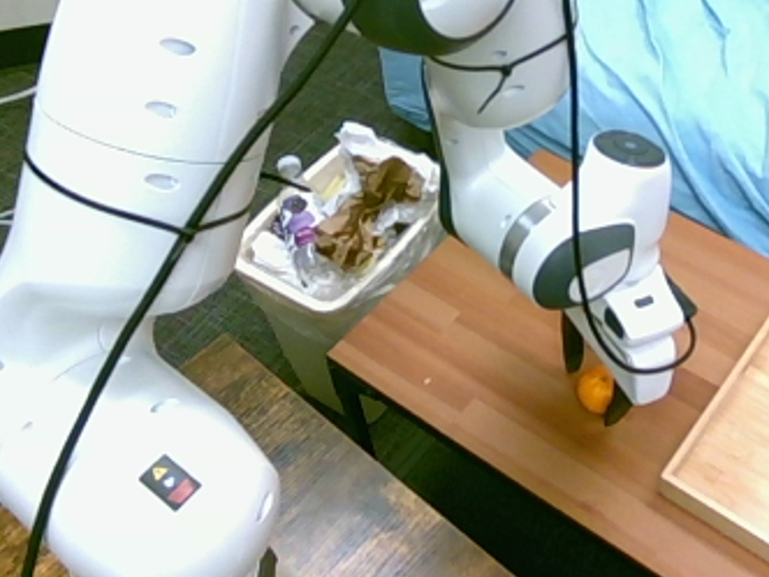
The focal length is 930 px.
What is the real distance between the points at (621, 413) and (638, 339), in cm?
17.6
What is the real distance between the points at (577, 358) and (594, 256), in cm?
32.1
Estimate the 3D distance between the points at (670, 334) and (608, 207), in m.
0.175
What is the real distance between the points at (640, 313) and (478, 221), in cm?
18.6
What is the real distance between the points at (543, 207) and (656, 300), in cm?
16.6
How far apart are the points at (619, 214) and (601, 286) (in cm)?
6.5
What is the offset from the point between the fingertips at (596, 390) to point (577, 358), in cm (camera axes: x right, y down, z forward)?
-2.1, -3.5, 1.4
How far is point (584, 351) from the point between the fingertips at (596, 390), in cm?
4.7
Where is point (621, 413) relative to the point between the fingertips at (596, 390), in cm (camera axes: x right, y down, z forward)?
2.5, 1.8, -4.2
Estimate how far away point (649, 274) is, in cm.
90.9
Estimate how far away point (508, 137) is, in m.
0.649
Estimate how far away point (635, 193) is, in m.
0.825
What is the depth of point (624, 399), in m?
1.004
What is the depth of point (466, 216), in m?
0.845
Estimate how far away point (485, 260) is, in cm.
85.5
